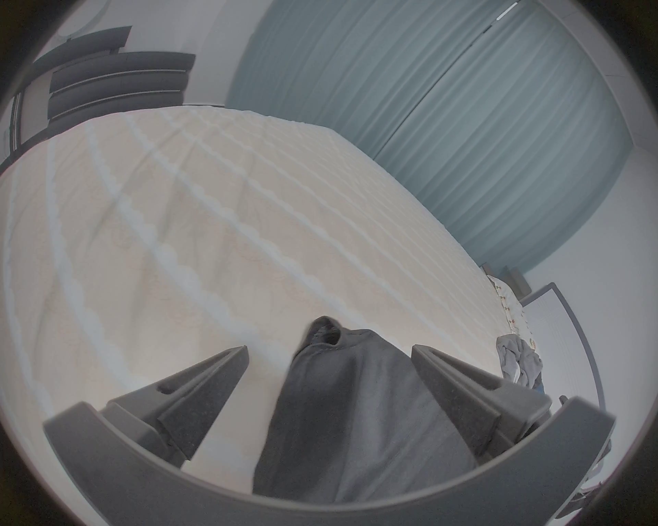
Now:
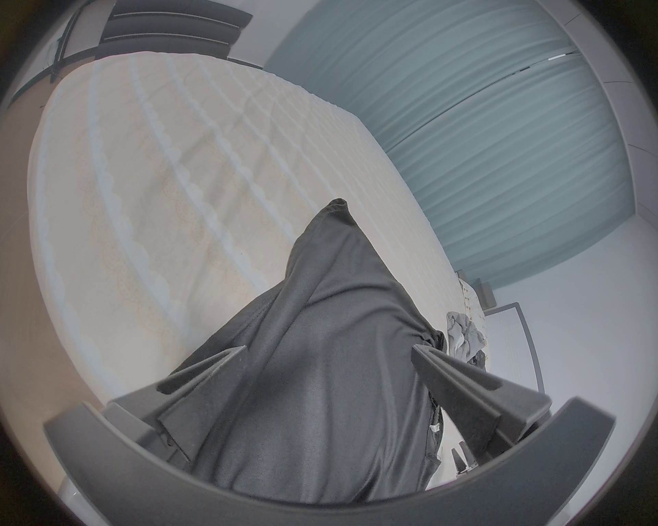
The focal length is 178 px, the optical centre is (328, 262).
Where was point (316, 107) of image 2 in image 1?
[274, 130]
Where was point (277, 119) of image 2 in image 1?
[191, 172]
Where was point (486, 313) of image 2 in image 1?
[524, 304]
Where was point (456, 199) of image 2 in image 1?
[463, 189]
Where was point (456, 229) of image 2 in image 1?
[471, 222]
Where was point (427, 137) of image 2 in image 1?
[414, 129]
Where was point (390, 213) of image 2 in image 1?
[408, 250]
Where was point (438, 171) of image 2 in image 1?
[436, 163]
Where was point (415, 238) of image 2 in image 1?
[443, 264]
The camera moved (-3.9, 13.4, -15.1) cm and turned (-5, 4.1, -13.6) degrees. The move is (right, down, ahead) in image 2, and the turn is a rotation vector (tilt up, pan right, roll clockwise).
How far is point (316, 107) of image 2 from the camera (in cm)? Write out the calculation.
Match in image 1: (274, 130)
Lens distortion: too large to triangulate
Estimated depth ≈ 51.0 cm
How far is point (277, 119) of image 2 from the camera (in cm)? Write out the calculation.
Match in image 1: (191, 172)
Lens distortion: too large to triangulate
Estimated depth ≈ 29.5 cm
